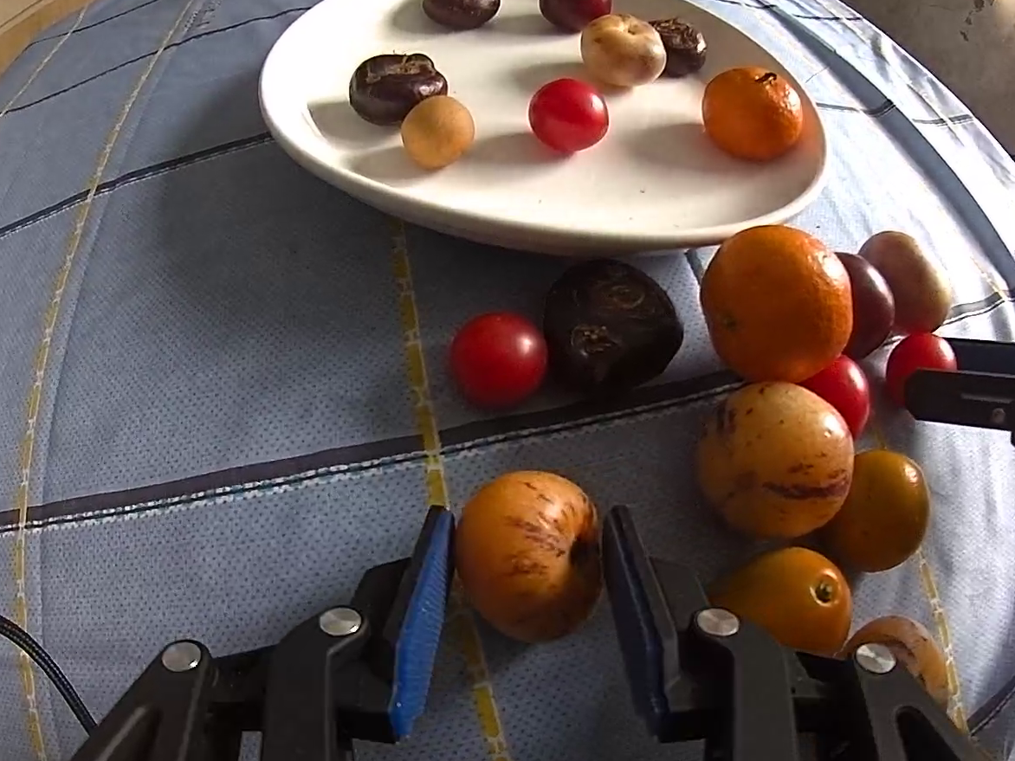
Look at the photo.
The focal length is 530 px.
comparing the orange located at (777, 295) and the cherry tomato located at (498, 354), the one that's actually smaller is the cherry tomato.
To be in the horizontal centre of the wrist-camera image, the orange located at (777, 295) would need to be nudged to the left.
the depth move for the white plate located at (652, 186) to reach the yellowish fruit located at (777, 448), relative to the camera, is closer
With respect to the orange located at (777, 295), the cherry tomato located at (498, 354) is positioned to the left in the frame.
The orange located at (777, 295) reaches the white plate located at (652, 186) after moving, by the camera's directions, 0.015 m left, 0.057 m up and 0.071 m forward.
